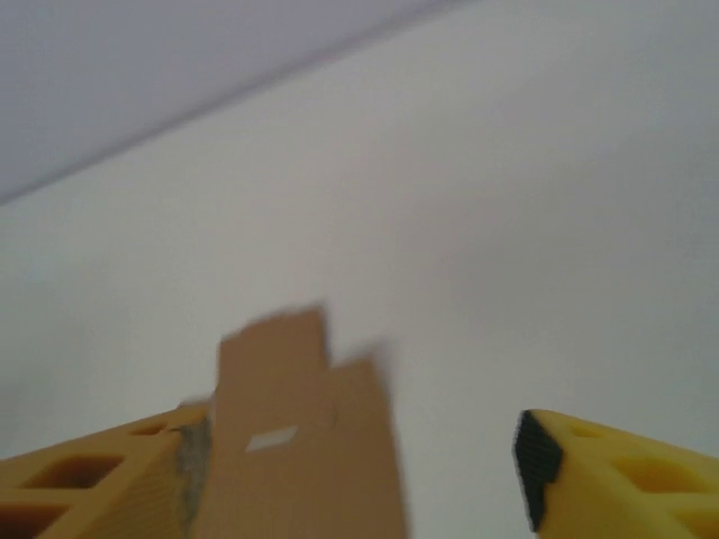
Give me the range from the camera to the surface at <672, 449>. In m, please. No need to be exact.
Roughly 0.07 m.
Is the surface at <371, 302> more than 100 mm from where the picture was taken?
Yes
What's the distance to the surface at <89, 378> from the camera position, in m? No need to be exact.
0.40 m from the camera.
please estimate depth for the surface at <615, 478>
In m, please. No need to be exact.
Somewhere near 0.06 m.
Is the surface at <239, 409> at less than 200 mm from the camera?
No
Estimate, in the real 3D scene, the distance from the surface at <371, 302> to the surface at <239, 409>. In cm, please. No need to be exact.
About 12 cm apart.
